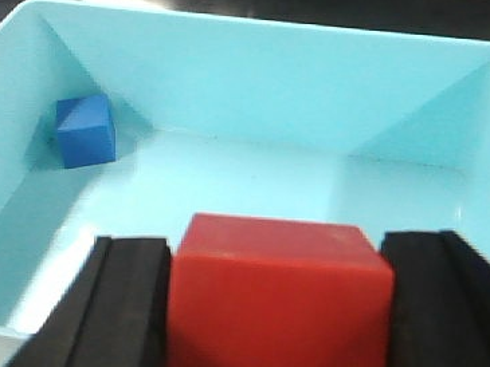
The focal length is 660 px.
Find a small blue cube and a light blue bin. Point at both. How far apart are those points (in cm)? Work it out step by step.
Small blue cube: pixel (82, 126), depth: about 44.0 cm
Light blue bin: pixel (381, 133), depth: about 44.9 cm
Difference in the image plane: about 20.0 cm
Depth difference = 44.9 - 44.0 = 0.9 cm
Straight-line distance = sqrt(difference in the image plane^2 + depth difference^2) = sqrt(20.0^2 + 0.9^2) = 20.0 cm
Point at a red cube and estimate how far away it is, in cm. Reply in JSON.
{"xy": [279, 304], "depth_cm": 9.8}
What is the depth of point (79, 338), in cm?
8.2
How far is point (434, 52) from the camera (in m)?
0.406
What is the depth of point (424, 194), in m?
0.437
